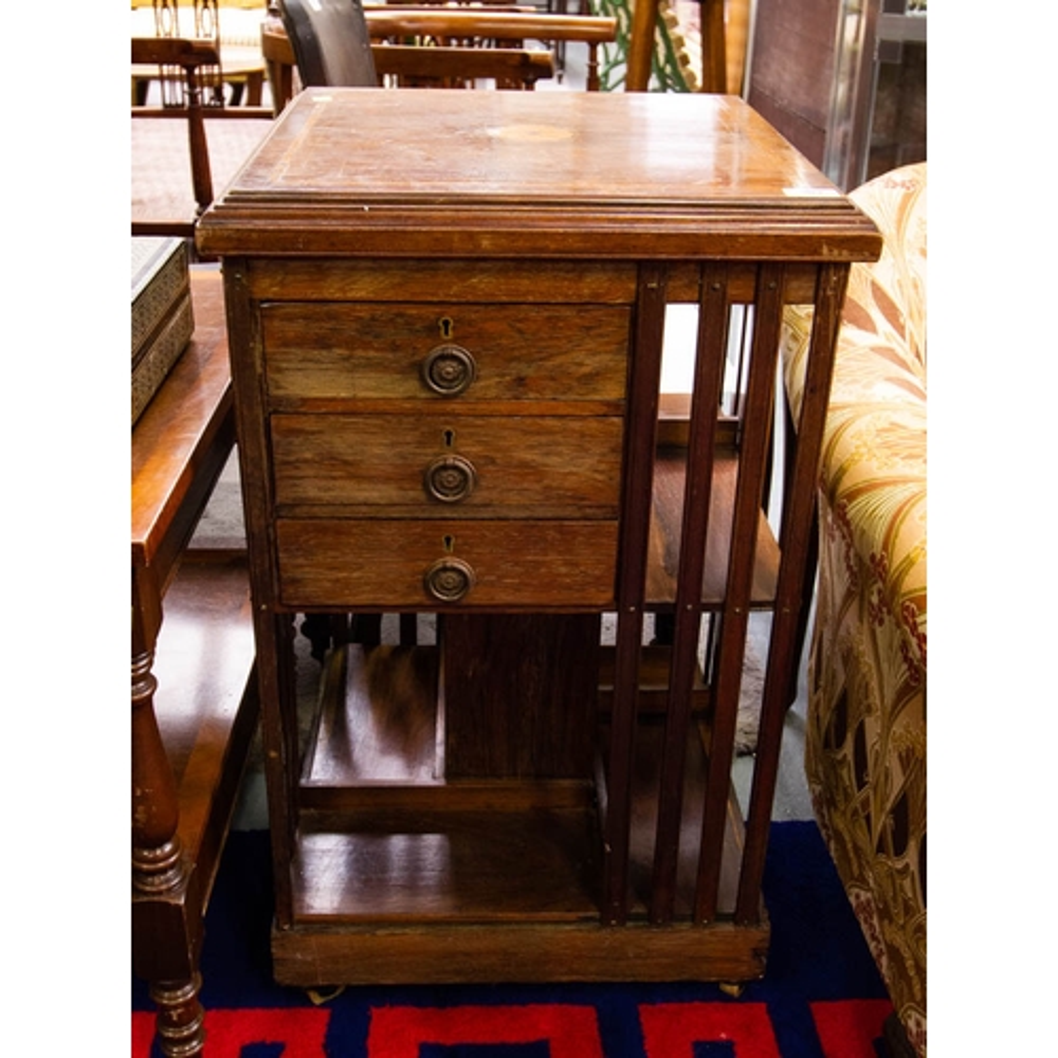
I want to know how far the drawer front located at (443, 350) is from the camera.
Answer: 146.6 centimeters.
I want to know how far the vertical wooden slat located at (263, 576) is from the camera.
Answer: 154.7 centimeters.
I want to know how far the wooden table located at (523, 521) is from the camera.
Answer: 154.0 centimeters.
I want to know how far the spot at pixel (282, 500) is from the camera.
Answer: 152.3 centimeters.
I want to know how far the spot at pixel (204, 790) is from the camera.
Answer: 170.7 centimeters.
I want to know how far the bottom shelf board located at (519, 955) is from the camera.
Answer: 175.5 centimeters.
